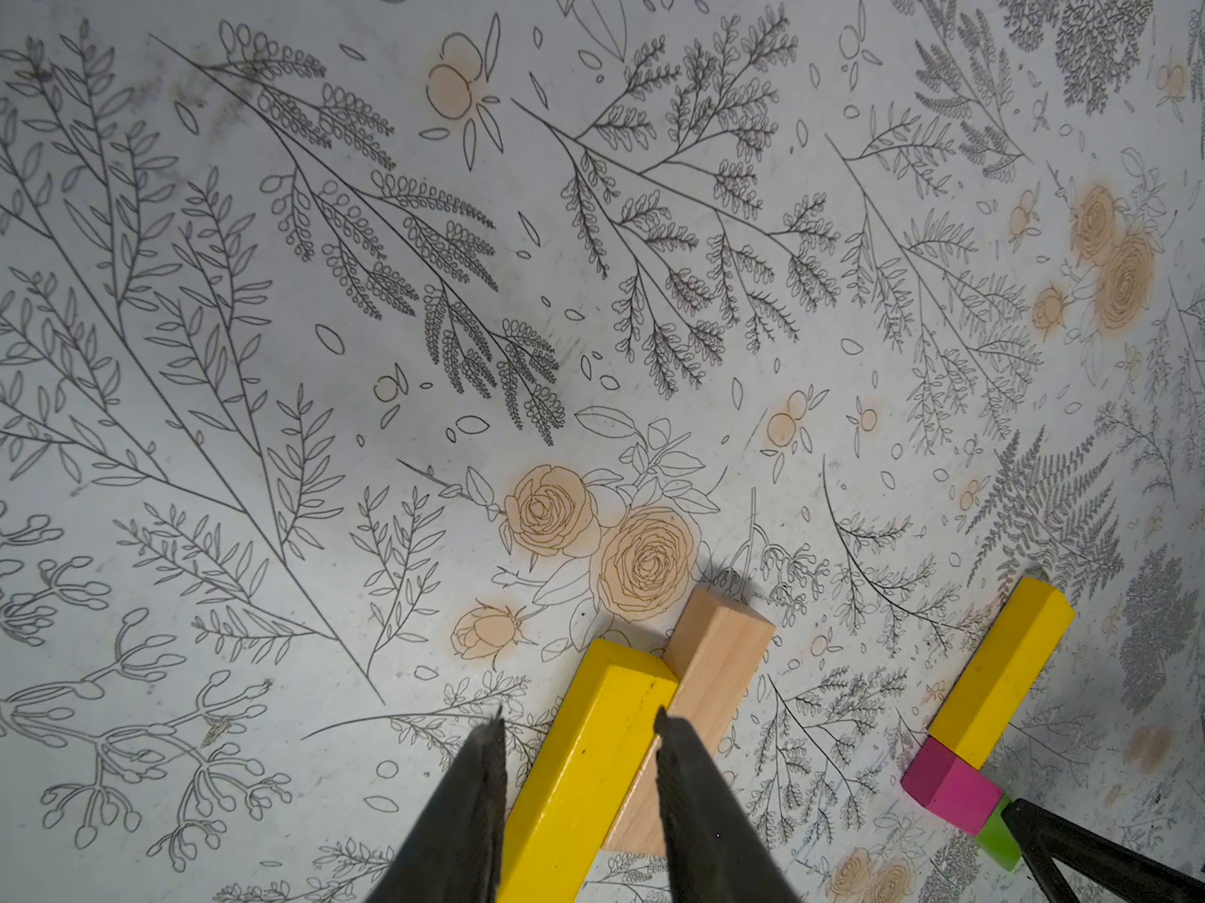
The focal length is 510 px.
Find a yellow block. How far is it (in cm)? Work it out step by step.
Location: (622, 685)
Opposite edges: (536, 761), (622, 801)
Span in the image = sqrt((622 - 536)^2 + (801 - 761)^2) = 95 px
Actual span ≈ 3.2 cm
Depth = focal length * actual span / span in the image = 510 * 3.2 / 95 = 17.2 cm
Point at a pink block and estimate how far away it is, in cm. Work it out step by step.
Location: (944, 782)
Opposite edges: (933, 812), (969, 764)
Span in the image = sqrt((969 - 933)^2 + (812 - 764)^2) = 60 px
Actual span ≈ 2.9 cm
Depth = focal length * actual span / span in the image = 510 * 2.9 / 60 = 24.6 cm
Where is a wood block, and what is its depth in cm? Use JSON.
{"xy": [718, 644], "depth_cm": 17.2}
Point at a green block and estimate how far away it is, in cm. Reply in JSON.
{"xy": [994, 838], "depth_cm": 28.2}
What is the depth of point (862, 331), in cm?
18.4
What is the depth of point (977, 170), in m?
0.187
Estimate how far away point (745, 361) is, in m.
0.168
